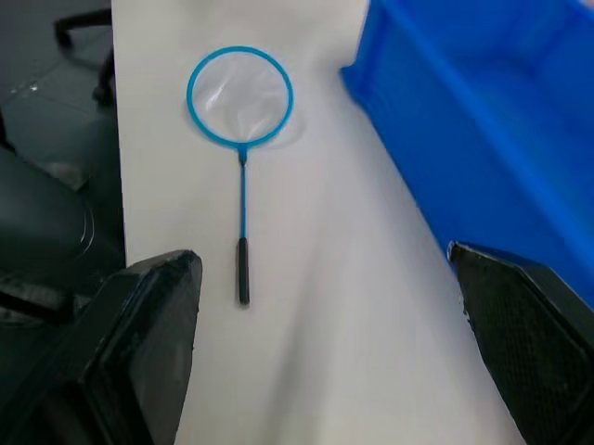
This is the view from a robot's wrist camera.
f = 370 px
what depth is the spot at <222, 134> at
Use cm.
roughly 24.6 cm

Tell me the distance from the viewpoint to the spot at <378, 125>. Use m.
roughly 0.265 m

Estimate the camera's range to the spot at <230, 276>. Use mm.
roughly 192 mm

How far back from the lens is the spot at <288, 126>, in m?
roughly 0.264 m

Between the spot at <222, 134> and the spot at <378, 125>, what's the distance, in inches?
roughly 4.4 in

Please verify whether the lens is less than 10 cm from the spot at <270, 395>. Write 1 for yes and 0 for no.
0

